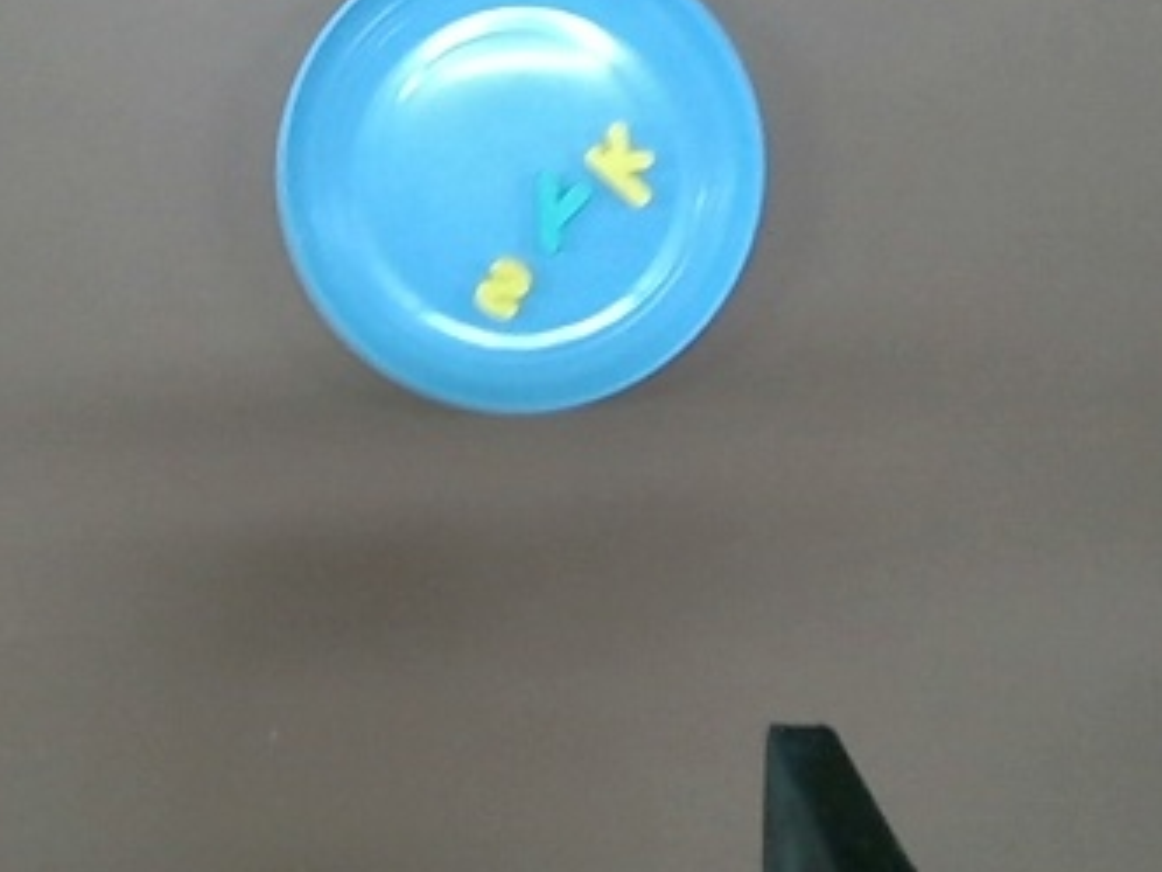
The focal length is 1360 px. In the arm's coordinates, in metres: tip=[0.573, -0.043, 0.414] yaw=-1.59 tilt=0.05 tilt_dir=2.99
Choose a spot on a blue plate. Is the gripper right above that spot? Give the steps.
Blue plate: pixel (376, 141)
Going straight down, the gripper lands at: (437, 261)
Error right in the picture ≈ -0.025 m
Error up in the picture ≈ 0.051 m
Picture right, in the arm's axes = (cos(yaw), sin(yaw)) = (cos(-1.59), sin(-1.59)) = (-0.019, -1.000)
Picture up, in the arm's axes = (-sin(yaw), cos(yaw)) = (1.000, -0.019)
Move = error right × picture right + error up × picture up = -0.025 × (-0.019, -1.000) + 0.051 × (1.000, -0.019) = (0.051, 0.024) m
Goal = tip + move = (0.573, -0.043) + (0.051, 0.024) = (0.624, -0.019) m
Length of the move = √(0.051² + 0.024²) = 0.056 m
Lined up (within 0.02 m)? 0.056 ≥ 0.02, so no
